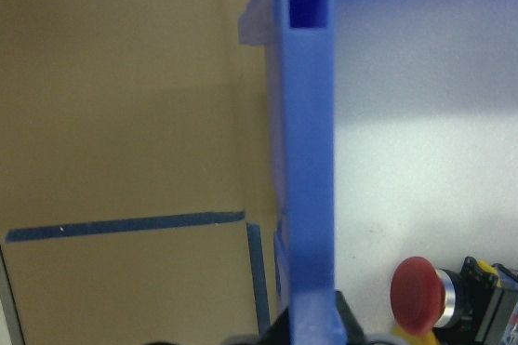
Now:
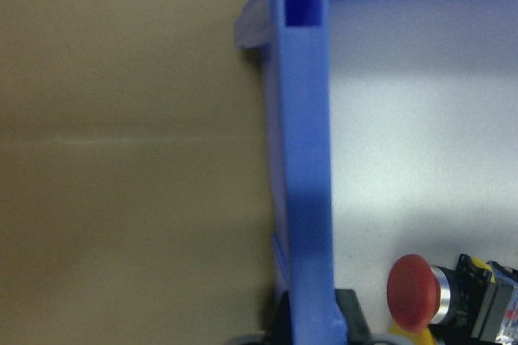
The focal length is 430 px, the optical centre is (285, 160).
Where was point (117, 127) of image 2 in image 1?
out of view
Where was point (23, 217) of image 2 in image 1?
out of view
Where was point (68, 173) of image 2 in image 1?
out of view
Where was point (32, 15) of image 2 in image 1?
out of view
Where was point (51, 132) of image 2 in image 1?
out of view
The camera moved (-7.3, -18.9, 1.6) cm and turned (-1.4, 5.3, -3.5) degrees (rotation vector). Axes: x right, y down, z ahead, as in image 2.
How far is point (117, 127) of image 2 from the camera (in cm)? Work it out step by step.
In image 1: out of view, so can't triangulate
Depth ~ 23.8 cm
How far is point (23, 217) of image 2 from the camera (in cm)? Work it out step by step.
In image 1: out of view, so can't triangulate
Depth ~ 24.2 cm
